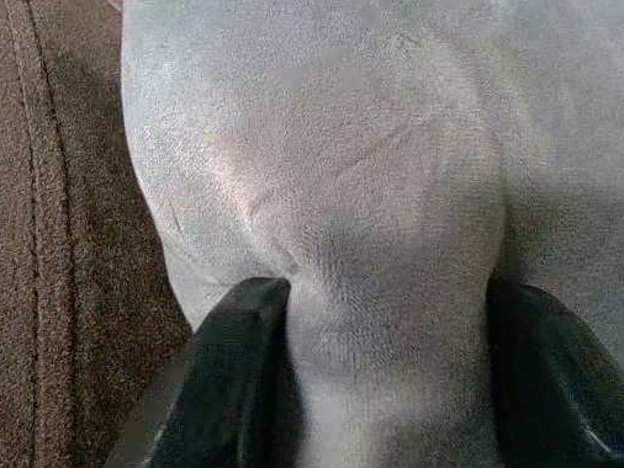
Next, the distance between pixel [336, 96] and the grey pillow @ [366, 173]. (Unit: inches) Format: JSON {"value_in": 0.7}
I wonder if pixel [534, 8] is further away from the camera than the grey pillow @ [366, 173]. Format: JSON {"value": true}
Quick one: depth of pixel [257, 207]? (Unit: inches) Format: JSON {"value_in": 3.6}
What's the camera's distance to pixel [259, 123]? (Unit: inches) Format: JSON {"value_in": 3.8}
In this picture, how far from the camera is pixel [463, 126]? (Unit: inches) Format: JSON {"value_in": 3.7}
Based on this photo, what's the distance between pixel [259, 123] and pixel [463, 126]? (Unit: inches) Format: JSON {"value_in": 1.5}
